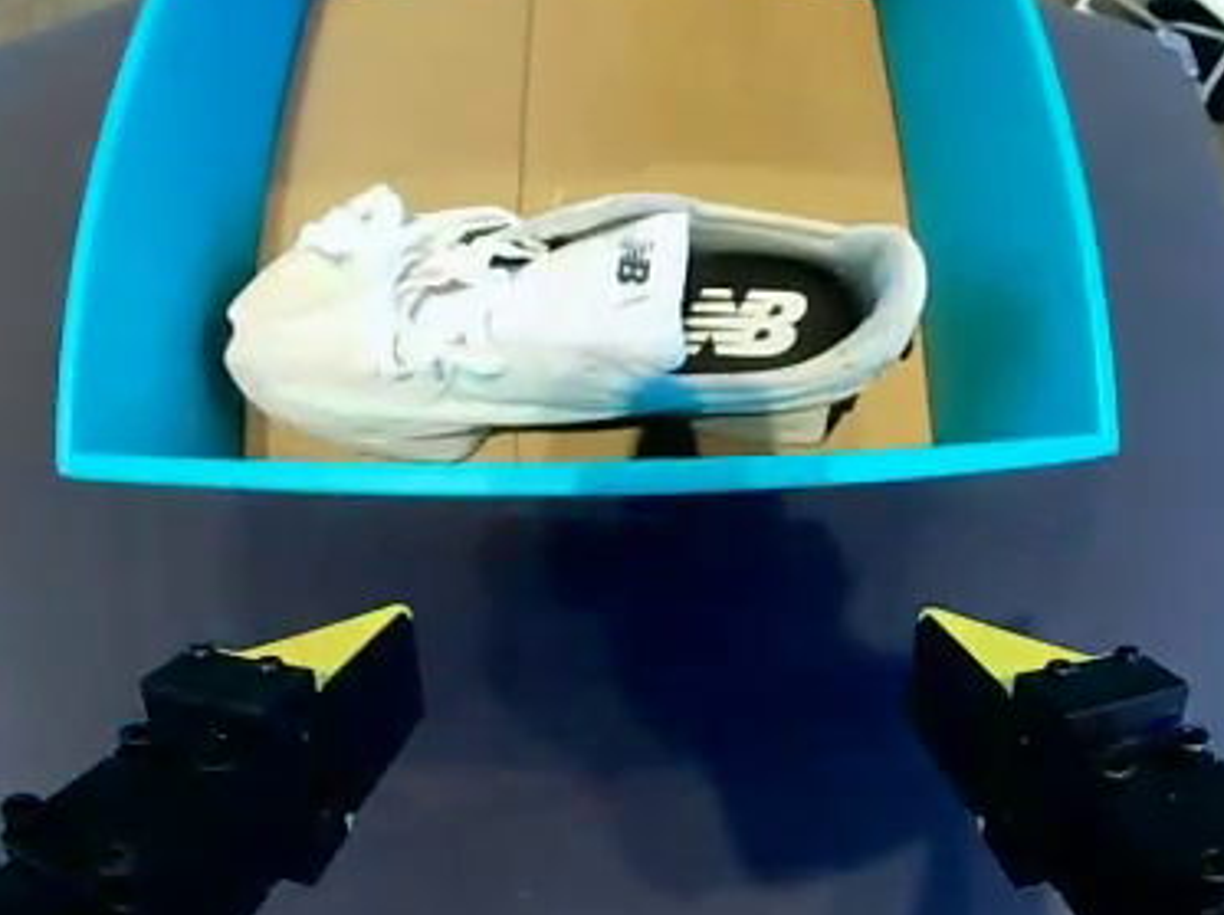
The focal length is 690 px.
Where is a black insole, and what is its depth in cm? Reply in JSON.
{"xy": [759, 316], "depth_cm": 28.9}
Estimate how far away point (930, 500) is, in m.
0.340
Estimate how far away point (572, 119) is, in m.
0.346
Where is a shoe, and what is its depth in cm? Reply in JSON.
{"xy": [408, 336], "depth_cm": 23.5}
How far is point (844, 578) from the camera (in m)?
0.329
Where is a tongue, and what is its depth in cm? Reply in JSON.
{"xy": [598, 293], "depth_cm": 21.7}
